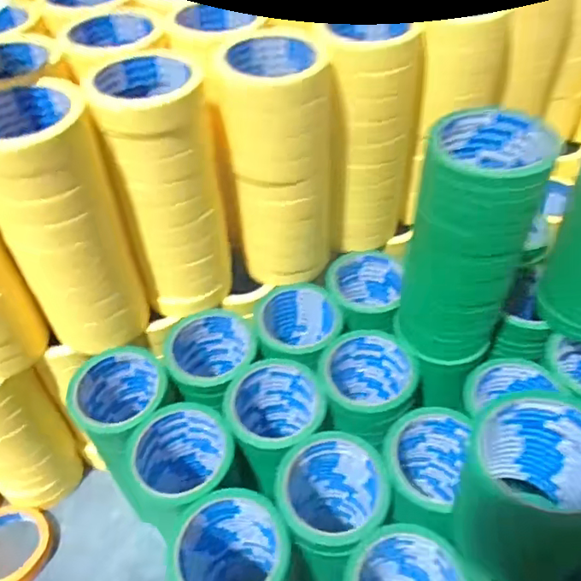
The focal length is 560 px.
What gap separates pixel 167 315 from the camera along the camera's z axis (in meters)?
0.593

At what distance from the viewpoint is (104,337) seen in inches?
22.18

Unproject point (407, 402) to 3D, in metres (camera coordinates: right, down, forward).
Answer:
(0.112, 0.106, 0.529)

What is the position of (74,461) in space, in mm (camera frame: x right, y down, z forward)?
(-269, 214, 694)

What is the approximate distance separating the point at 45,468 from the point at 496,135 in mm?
603

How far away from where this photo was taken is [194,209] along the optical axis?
20.28 inches

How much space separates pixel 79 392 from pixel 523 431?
39.9 centimetres

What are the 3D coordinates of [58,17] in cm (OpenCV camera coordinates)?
(-24.0, -28.3, 57.6)

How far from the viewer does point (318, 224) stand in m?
0.581

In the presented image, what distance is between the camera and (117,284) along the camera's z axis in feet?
1.691

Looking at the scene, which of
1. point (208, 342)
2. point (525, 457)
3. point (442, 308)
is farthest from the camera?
point (208, 342)

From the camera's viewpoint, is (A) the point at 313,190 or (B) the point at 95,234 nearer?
(B) the point at 95,234

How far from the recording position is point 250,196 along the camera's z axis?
54.5 cm

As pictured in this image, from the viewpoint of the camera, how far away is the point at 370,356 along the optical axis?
1.918 ft

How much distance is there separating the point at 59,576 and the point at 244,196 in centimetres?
47.7

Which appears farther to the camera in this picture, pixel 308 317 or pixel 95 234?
pixel 308 317

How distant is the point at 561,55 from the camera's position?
625mm

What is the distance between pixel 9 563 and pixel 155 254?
0.442m

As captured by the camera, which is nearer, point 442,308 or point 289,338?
point 442,308

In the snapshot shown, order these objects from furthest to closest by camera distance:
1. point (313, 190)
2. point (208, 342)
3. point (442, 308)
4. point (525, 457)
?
point (208, 342) > point (313, 190) > point (442, 308) > point (525, 457)

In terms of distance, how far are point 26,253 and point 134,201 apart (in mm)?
103

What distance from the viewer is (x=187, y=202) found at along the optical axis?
0.507m

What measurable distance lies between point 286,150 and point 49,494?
1.668 ft
